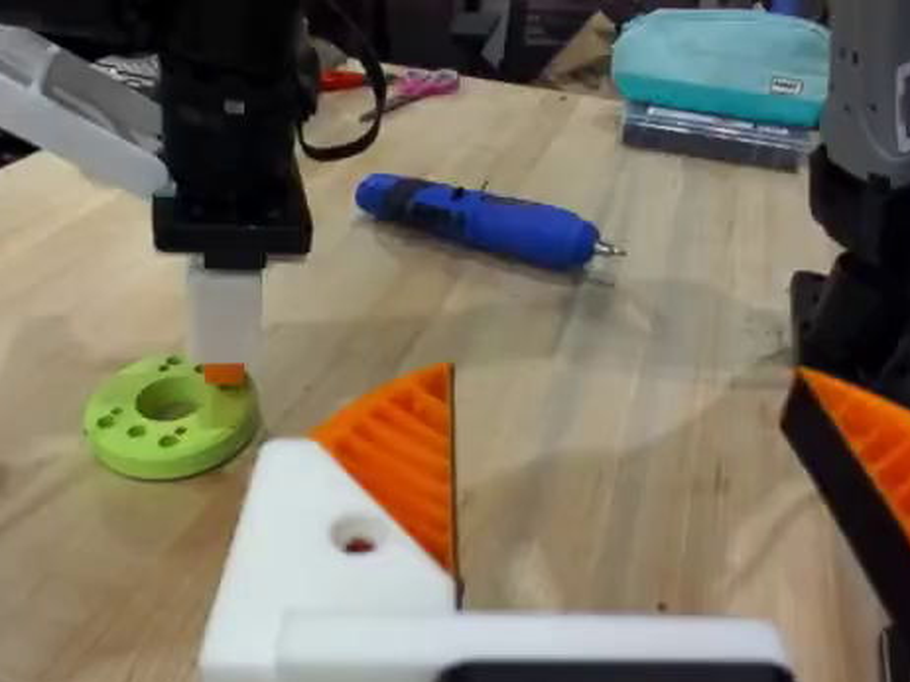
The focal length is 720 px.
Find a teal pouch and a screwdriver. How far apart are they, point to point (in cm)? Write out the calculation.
Teal pouch: pixel (725, 62), depth: about 73.9 cm
Screwdriver: pixel (520, 229), depth: about 54.9 cm
Gap in the image plane: about 30.9 cm
Depth gap = 73.9 - 54.9 = 19.0 cm
Distance = sqrt(gap in the image plane^2 + depth gap^2) = sqrt(30.9^2 + 19.0^2) = 36.3 cm
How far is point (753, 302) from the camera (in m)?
0.55
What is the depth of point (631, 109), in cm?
79.4
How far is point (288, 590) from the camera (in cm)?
11.8
